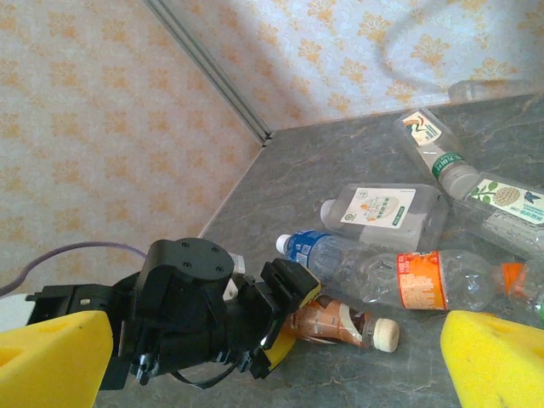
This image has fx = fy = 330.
| the white label near x=376, y=207 left/right of gripper | right |
| L/R of the bottle near x=399, y=217 w.r.t. gripper | right |
